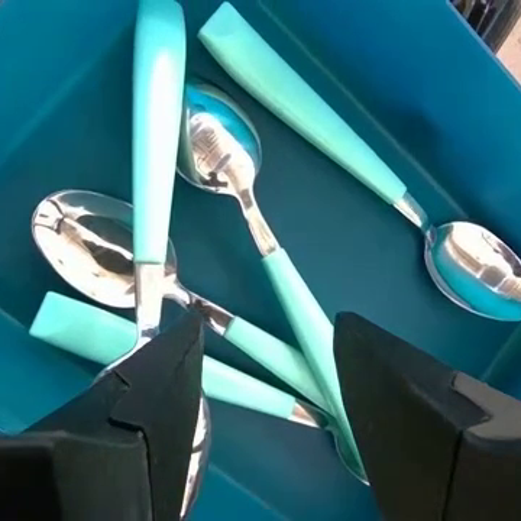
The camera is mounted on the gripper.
Fingertips to the teal spoon handle near (x=74, y=326), what's the distance? Reply in plain English.
Answer:
I'd put it at 9.7 centimetres.
Fingertips to the silver spoon near (x=81, y=223), what's the distance? Reply in plain English.
Answer:
I'd put it at 9.1 centimetres.
Fingertips to the teal-handled utensil near (x=479, y=274), what's the distance? Reply in plain English.
Answer:
I'd put it at 14.6 centimetres.
